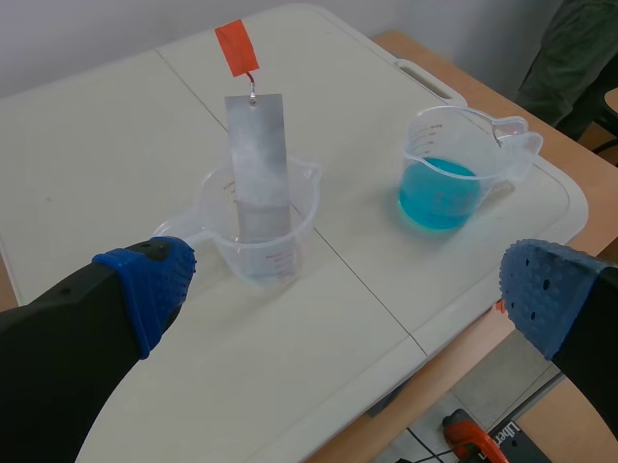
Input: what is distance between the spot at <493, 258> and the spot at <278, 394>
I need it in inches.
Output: 9.1 inches
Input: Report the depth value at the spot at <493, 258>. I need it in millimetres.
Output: 365 millimetres
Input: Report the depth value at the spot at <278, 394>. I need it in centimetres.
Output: 29.3 centimetres
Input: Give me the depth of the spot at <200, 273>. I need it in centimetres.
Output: 35.2 centimetres
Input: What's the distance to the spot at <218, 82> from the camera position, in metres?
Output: 0.518 metres
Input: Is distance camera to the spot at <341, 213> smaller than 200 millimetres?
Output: no
